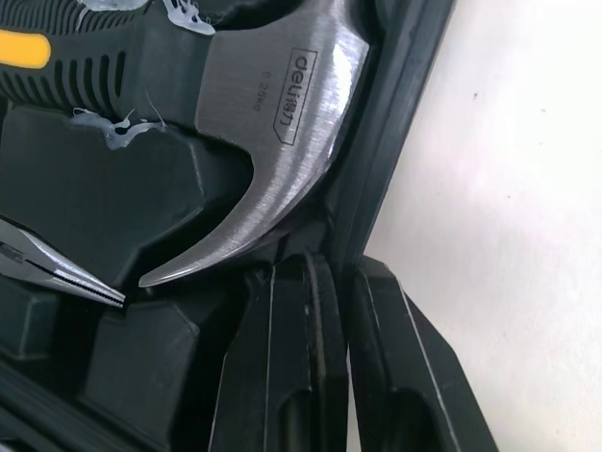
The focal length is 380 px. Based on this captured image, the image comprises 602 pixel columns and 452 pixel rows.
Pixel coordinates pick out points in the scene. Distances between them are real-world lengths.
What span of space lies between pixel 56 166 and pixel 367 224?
94 mm

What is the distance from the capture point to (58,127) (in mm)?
111

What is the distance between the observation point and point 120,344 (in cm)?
9.8

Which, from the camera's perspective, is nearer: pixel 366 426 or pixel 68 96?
pixel 366 426

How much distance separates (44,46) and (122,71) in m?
0.033

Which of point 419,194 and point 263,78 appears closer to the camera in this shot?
point 263,78

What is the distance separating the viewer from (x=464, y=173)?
0.103m

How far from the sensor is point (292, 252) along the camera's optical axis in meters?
0.095

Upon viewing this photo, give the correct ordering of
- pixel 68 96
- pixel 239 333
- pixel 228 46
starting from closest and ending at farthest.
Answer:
1. pixel 239 333
2. pixel 228 46
3. pixel 68 96

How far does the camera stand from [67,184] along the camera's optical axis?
0.109m

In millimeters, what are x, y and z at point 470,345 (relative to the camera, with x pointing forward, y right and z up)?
(104, 47, -33)

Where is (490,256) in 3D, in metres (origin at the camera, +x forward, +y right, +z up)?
(0.102, 0.052, -0.008)

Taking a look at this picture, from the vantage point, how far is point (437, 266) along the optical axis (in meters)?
0.106

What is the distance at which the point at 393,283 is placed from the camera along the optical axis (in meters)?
0.079

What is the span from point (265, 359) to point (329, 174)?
44 millimetres

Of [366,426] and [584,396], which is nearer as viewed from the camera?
[366,426]

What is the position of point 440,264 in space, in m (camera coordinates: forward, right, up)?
(0.106, 0.039, -0.011)

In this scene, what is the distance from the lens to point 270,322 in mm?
67

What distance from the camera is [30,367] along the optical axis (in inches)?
4.28

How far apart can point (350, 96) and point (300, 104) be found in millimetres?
11

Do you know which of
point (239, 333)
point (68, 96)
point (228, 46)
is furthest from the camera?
point (68, 96)

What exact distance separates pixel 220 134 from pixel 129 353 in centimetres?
6.1

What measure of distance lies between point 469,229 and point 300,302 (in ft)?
0.191
